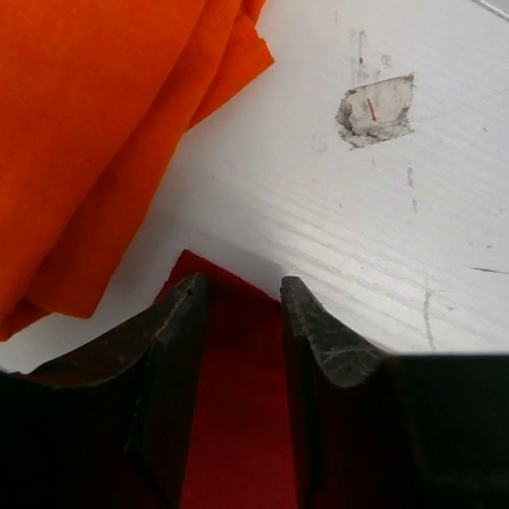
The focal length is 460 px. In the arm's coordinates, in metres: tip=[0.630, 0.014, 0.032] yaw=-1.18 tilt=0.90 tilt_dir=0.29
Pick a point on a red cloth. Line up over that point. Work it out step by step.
Red cloth: at (239, 461)
Spot straight below the gripper: (240, 284)
Gap right in the picture ≈ 0.000 m
Gap up in the picture ≈ -0.063 m
Picture right, in the arm's axes = (cos(yaw), sin(yaw)) = (cos(-1.18), sin(-1.18)) = (0.381, -0.925)
Picture up, in the arm's axes = (-sin(yaw), cos(yaw)) = (0.925, 0.381)
Move = gap right × picture right + gap up × picture up = 0.000 × (0.381, -0.925) + (-0.063) × (0.925, 0.381) = (-0.058, -0.024) m
New position = tip + move = (0.630, 0.014) + (-0.058, -0.024) = (0.572, -0.010) m
Length of the move = √((-0.058)² + (-0.024)²) = 0.063 m
Lined up already (within 0.02 m)? 0.063 ≥ 0.02, so no
